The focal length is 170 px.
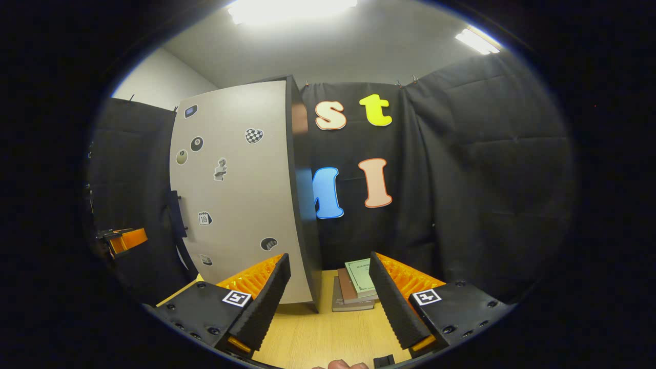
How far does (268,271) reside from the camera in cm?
10.6

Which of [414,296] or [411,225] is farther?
[411,225]

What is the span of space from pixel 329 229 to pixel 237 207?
541 mm

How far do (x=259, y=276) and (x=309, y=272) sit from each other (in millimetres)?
347

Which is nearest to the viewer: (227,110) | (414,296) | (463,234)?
(414,296)

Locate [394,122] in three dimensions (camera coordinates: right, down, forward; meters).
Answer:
(0.390, -0.442, 0.846)

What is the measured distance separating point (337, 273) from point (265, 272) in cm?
67.9

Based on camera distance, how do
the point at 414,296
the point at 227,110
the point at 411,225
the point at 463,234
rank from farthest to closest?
the point at 411,225 → the point at 463,234 → the point at 227,110 → the point at 414,296

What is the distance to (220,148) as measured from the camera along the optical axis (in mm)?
340

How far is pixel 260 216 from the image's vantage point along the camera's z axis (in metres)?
0.363

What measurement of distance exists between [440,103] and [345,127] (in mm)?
572

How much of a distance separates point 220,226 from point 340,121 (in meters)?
0.811

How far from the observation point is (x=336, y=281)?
64.0 centimetres

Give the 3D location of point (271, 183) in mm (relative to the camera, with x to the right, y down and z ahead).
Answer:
(-132, -13, 365)

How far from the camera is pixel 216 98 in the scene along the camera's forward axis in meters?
0.323

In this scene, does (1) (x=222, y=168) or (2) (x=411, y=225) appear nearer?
(1) (x=222, y=168)

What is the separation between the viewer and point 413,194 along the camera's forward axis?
2.554 ft

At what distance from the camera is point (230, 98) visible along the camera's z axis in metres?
0.333

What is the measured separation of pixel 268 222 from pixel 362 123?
2.561ft

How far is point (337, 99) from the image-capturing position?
862mm

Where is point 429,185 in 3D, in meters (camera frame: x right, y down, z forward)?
(0.511, -0.018, 0.717)

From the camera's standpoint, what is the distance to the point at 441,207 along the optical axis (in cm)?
64.4
